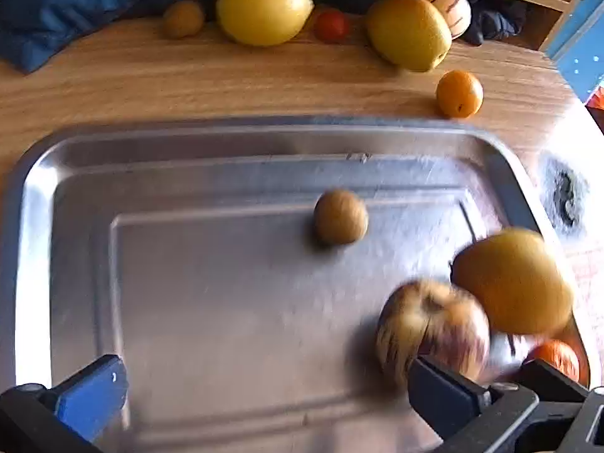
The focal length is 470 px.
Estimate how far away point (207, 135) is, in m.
0.238
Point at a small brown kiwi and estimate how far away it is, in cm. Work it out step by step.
Pixel: (340, 216)
Edges: (334, 189), (345, 245)
Apparent size = √((345 - 334)² + (245 - 189)²) = 57 px
Actual size ≈ 2.7 cm
Depth = focal length · actual size / apparent size = 470 · 2.7 / 57 = 22.3 cm
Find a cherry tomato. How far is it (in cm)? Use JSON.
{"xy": [331, 25], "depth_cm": 30.6}
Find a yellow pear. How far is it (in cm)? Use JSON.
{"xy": [408, 31], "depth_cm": 28.3}
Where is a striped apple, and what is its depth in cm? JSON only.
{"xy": [433, 331], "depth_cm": 17.2}
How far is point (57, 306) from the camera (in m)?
0.194
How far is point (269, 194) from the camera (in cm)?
24.1
